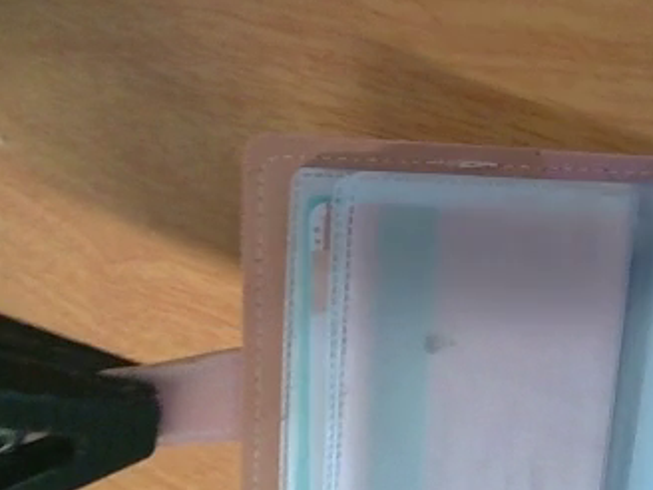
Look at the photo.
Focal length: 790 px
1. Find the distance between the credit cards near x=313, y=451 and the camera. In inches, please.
around 6.0 inches
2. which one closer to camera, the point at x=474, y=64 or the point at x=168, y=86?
the point at x=474, y=64
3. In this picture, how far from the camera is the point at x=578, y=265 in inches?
around 5.6 inches
